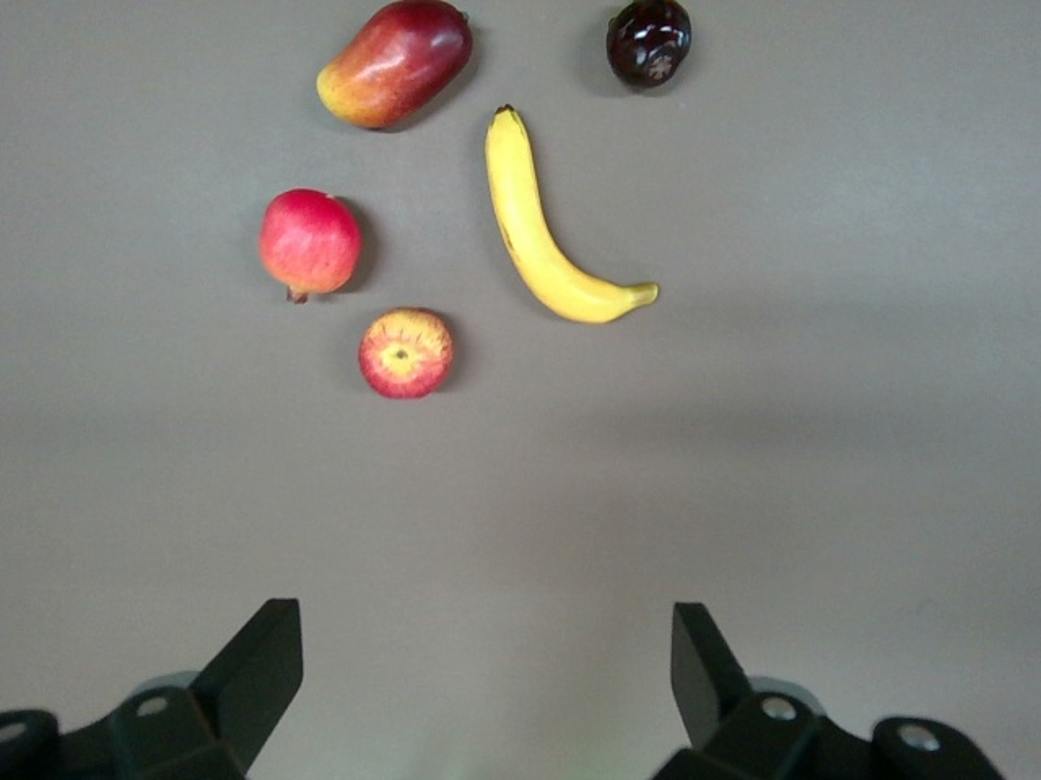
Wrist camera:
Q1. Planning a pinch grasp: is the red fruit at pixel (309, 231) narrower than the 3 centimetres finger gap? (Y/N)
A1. N.

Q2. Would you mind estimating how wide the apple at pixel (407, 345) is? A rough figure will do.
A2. Maybe 7 centimetres.

